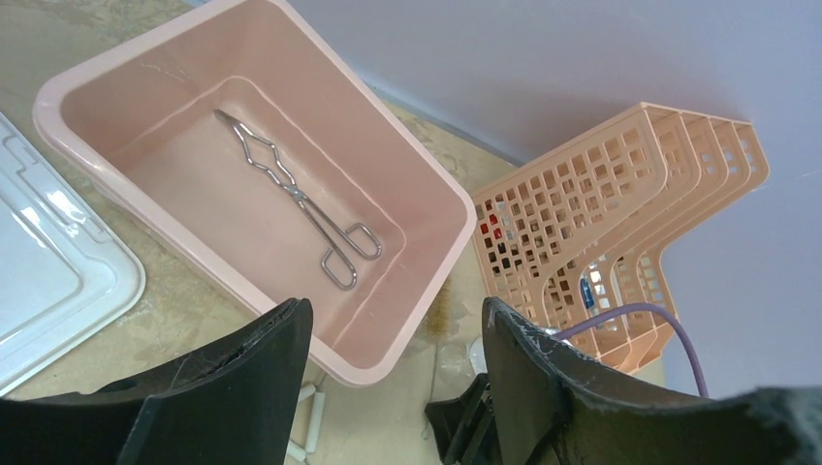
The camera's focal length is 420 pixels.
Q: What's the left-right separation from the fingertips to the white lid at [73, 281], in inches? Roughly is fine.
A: left 10in
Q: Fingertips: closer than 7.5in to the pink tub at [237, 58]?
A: no
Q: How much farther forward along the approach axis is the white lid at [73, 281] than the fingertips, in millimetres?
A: around 114mm
